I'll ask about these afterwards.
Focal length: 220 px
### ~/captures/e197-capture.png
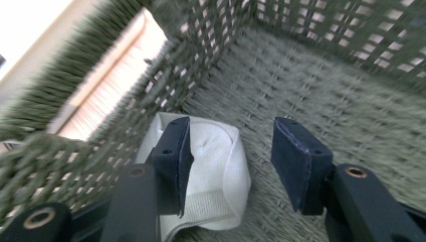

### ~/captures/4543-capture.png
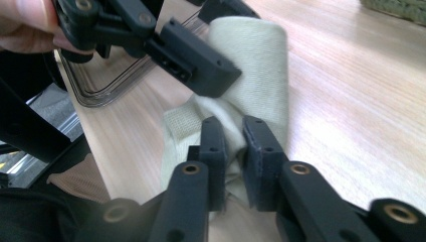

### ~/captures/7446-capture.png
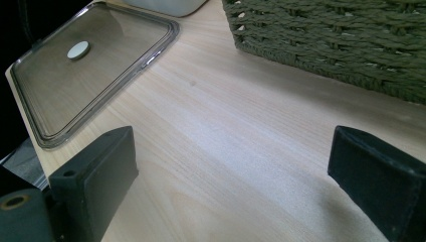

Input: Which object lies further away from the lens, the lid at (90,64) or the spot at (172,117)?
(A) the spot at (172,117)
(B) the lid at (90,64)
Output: B
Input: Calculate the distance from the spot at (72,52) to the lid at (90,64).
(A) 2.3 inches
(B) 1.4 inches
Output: A
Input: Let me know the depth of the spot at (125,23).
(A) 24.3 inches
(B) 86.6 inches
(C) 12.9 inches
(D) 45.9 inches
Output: C
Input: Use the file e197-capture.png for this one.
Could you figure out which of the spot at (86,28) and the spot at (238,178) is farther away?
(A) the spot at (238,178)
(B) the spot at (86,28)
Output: A
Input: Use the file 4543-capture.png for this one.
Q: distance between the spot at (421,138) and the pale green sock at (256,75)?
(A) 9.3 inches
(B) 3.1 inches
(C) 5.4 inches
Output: B
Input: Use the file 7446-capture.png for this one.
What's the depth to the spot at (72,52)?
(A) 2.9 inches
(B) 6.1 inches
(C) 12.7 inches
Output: C
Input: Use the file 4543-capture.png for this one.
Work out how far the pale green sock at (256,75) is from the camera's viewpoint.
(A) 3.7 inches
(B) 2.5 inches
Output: A
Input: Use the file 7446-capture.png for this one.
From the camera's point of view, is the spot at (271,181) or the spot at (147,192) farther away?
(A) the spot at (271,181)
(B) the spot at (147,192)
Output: B
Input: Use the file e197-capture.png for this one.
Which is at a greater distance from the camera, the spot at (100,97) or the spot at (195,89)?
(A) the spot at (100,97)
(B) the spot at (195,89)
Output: A
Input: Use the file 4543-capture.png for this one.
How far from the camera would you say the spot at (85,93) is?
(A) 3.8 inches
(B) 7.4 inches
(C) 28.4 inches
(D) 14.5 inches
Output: B
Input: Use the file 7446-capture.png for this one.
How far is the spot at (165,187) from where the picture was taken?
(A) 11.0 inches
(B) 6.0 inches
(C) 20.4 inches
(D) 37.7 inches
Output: B
